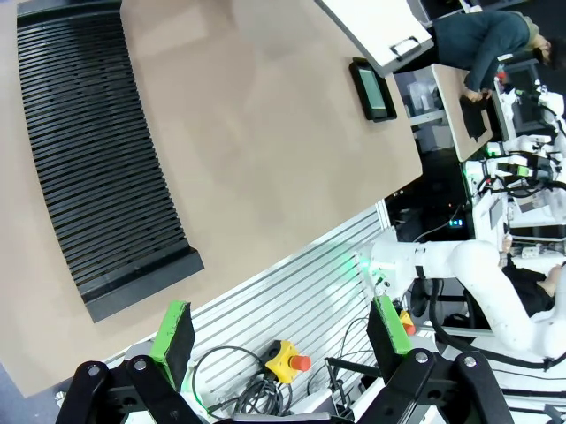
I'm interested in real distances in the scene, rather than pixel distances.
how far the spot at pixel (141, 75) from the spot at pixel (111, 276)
31.8 cm
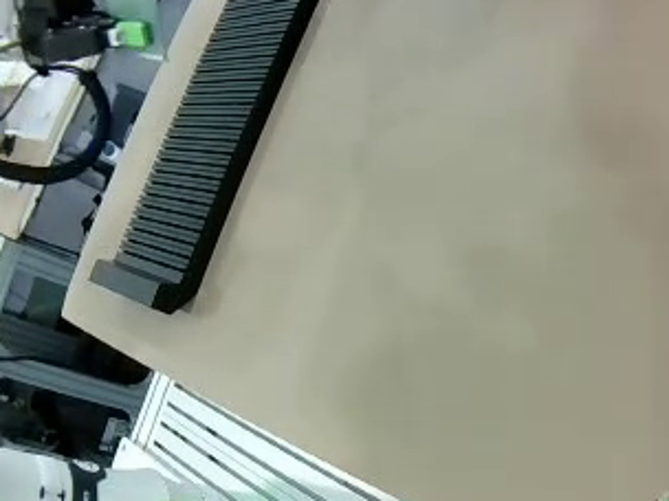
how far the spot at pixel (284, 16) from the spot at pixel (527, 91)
38.1 cm
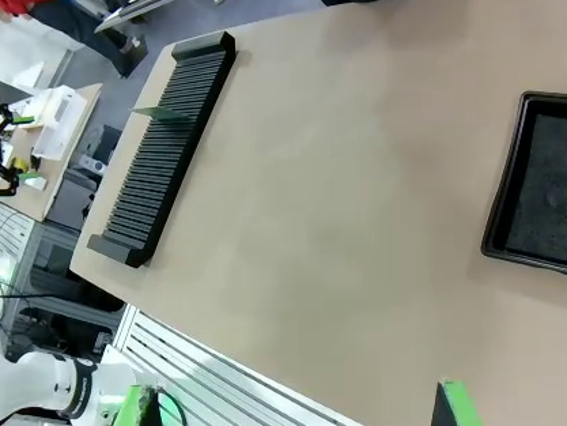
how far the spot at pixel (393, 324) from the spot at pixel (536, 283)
16.3 cm
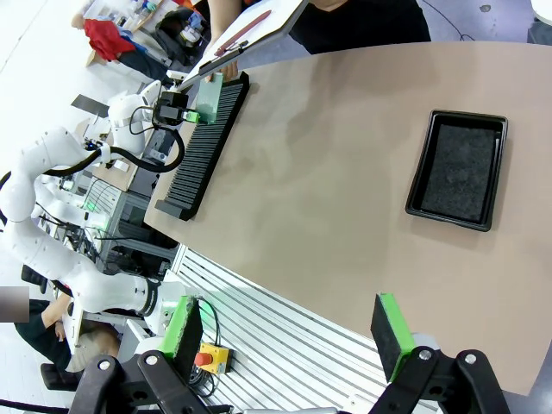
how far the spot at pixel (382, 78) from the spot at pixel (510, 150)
31.5 cm
